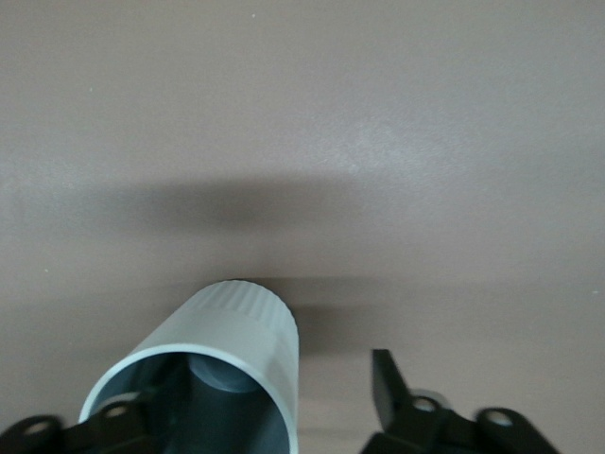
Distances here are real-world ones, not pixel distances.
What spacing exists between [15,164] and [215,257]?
13.1 centimetres

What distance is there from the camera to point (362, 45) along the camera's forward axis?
20.1cm

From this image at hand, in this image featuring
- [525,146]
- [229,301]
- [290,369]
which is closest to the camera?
[290,369]

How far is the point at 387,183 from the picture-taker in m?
0.21

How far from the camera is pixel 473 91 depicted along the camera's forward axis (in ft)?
0.66

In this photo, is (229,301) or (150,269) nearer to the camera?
(229,301)

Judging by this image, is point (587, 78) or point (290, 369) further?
point (587, 78)

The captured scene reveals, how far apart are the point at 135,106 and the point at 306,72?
0.10 meters

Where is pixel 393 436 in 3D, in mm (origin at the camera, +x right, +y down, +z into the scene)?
(22, 51, 89)

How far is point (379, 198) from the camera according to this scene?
0.693 ft

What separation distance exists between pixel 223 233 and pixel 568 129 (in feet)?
0.67

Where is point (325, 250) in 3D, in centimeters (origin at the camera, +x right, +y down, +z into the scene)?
(1.2, 1.3, 21.6)

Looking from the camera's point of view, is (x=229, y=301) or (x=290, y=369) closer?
(x=290, y=369)

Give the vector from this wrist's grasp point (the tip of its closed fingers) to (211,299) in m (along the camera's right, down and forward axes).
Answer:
(-0.037, -0.023, 0.024)

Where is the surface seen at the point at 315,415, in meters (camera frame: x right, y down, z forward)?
(0.007, 0.118, 0.229)

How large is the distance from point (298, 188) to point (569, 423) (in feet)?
0.72

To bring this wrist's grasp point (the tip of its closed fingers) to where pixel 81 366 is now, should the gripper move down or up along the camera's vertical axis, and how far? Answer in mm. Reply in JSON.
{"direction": "down", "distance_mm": 28}

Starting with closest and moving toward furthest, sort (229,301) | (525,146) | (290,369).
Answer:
1. (290,369)
2. (229,301)
3. (525,146)

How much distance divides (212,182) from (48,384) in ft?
0.56

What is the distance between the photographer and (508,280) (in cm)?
21.5

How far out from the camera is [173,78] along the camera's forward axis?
206mm

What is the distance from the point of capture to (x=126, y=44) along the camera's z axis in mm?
205

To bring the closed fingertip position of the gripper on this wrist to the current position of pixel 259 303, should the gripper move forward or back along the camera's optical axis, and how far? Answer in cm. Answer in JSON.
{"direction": "forward", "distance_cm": 3.1}

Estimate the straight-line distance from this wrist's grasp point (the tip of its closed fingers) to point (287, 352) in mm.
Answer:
9

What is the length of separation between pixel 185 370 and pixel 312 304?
0.09m

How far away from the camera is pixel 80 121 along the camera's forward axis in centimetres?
21.1

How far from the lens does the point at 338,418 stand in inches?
9.01
